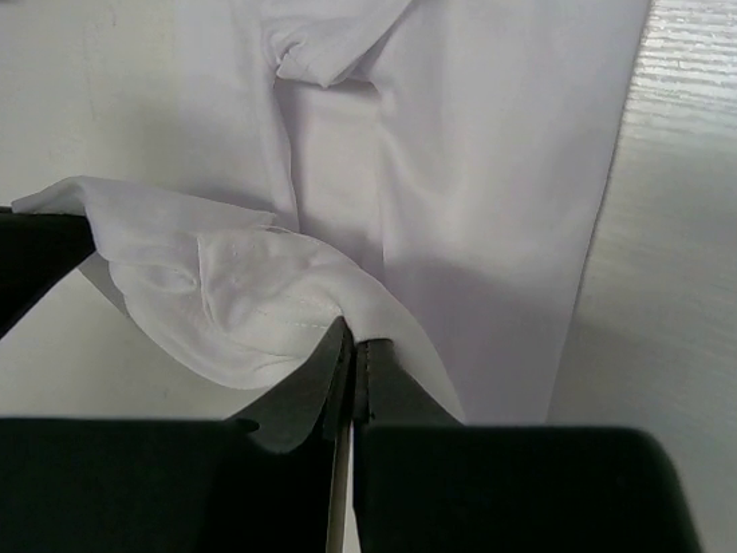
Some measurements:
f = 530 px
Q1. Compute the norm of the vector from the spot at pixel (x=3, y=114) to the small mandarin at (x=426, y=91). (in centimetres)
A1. not found

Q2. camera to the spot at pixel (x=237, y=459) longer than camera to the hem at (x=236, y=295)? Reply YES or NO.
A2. NO

